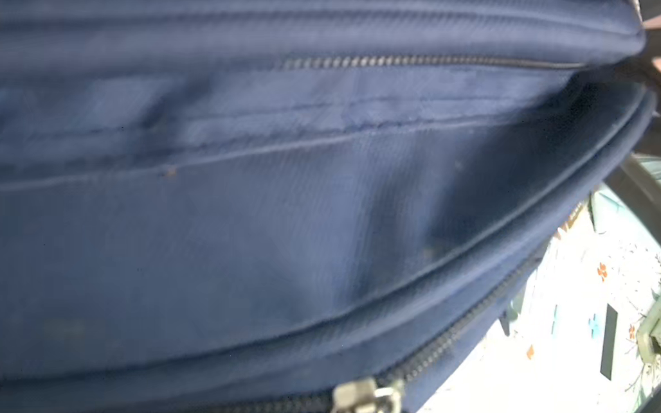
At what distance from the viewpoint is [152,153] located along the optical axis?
61 mm

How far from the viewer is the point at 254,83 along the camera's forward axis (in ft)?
0.206

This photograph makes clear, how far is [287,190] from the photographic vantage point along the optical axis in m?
0.069

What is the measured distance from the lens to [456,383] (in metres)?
0.280

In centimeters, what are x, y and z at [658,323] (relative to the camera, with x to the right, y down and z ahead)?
(35.6, 11.9, 44.0)

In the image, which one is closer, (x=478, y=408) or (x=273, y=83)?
(x=273, y=83)

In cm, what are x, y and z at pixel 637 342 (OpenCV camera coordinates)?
(32.1, 13.2, 42.7)

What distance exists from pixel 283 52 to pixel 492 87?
47 millimetres

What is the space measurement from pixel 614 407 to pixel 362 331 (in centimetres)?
43.6

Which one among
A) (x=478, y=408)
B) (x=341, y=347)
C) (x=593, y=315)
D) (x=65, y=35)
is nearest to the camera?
(x=65, y=35)

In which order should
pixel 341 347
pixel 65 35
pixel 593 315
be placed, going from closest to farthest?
pixel 65 35 < pixel 341 347 < pixel 593 315

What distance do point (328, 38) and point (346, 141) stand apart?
0.050 feet

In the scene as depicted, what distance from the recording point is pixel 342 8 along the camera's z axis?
0.218 ft

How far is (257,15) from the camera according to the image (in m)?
0.061

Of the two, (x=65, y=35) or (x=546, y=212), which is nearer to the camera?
(x=65, y=35)

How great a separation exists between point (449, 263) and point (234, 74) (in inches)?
1.90

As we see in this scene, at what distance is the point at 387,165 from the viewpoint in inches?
2.99

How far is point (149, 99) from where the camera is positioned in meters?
0.060

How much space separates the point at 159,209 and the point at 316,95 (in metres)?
0.027

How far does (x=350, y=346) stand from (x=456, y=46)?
0.178ft

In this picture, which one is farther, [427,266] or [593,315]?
[593,315]

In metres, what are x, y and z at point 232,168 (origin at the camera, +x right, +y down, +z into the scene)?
(-0.014, -0.005, 0.065)

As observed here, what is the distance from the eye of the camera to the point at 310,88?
66mm
